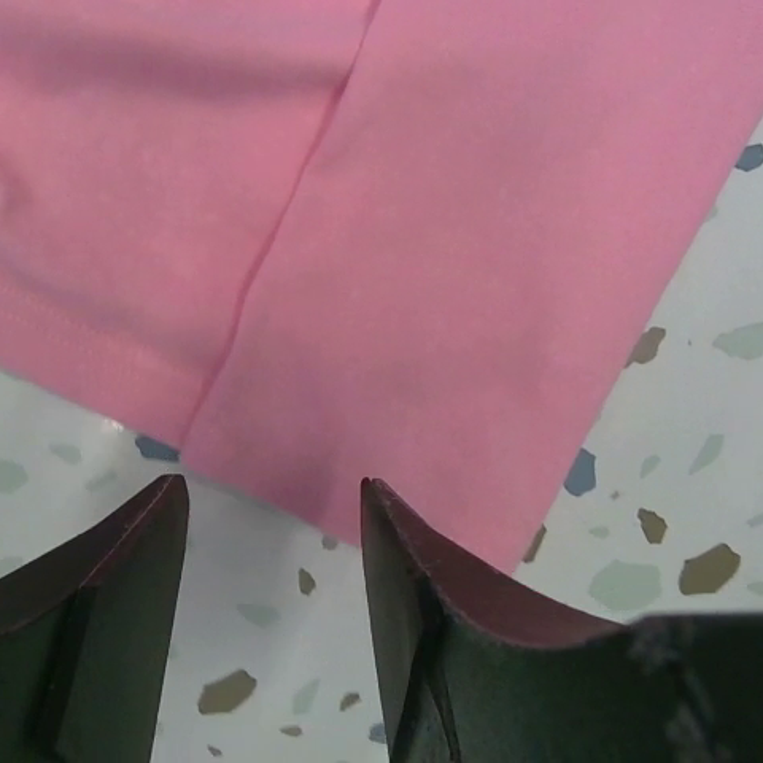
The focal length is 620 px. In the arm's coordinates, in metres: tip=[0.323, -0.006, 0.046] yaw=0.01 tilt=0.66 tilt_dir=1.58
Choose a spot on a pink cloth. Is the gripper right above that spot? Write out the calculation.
Pink cloth: at (329, 242)
Where the gripper would land: (275, 446)
Error right in the image ≈ 0.015 m
Error up in the image ≈ 0.059 m
Image right, in the arm's axes = (cos(yaw), sin(yaw)) = (cos(0.01), sin(0.01)) = (1.000, 0.010)
Image up, in the arm's axes = (-sin(yaw), cos(yaw)) = (-0.010, 1.000)
Move = error right × image right + error up × image up = 0.015 × (1.000, 0.010) + 0.059 × (-0.010, 1.000) = (0.014, 0.059) m
Target = tip + move = (0.323, -0.006) + (0.014, 0.059) = (0.337, 0.053) m
Distance to move = √(0.014² + 0.059²) = 0.061 m
Lined up (within 0.02 m)? 0.061 ≥ 0.02, so no
